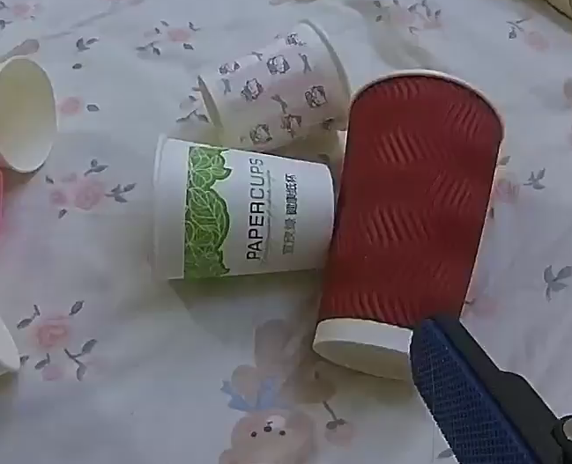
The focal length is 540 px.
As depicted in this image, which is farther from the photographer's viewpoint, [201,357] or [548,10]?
[548,10]

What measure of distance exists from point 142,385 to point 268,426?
0.063 metres

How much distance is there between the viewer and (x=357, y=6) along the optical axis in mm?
387

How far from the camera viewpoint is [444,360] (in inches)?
3.98

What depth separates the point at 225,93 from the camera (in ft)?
0.910

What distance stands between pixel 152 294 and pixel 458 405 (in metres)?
0.207

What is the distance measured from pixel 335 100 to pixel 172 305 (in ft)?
0.453

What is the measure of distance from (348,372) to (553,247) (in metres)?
0.133

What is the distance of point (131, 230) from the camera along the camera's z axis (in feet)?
0.971

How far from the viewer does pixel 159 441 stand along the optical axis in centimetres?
23.1

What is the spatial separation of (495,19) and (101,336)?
34.6cm

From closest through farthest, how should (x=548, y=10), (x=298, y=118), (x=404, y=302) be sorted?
1. (x=404, y=302)
2. (x=298, y=118)
3. (x=548, y=10)

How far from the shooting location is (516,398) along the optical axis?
84 millimetres

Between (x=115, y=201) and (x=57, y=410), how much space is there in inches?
5.02

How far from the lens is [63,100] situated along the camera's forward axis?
34.7cm

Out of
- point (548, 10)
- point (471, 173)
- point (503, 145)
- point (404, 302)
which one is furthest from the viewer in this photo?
point (548, 10)

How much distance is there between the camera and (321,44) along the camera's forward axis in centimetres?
28.1

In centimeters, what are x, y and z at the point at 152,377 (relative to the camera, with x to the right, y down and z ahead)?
(-6.2, 7.1, 25.0)

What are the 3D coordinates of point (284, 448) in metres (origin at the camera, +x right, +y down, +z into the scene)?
(0.002, 0.096, 0.229)

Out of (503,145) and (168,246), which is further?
(503,145)

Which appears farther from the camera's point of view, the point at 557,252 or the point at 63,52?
the point at 63,52

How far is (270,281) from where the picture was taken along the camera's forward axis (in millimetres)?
278

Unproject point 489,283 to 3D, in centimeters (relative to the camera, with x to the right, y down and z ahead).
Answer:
(10.7, 2.9, 27.0)
